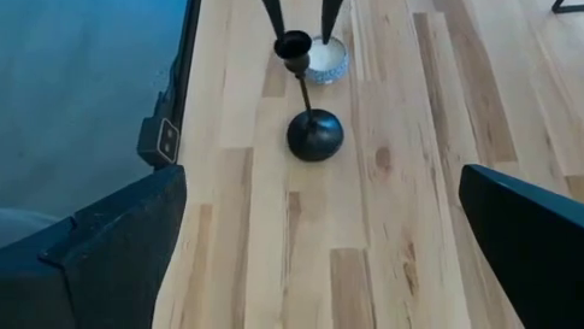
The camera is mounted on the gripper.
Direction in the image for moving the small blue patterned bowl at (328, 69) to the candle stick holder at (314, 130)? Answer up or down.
down
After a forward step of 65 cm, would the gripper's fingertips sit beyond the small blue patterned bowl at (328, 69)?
yes
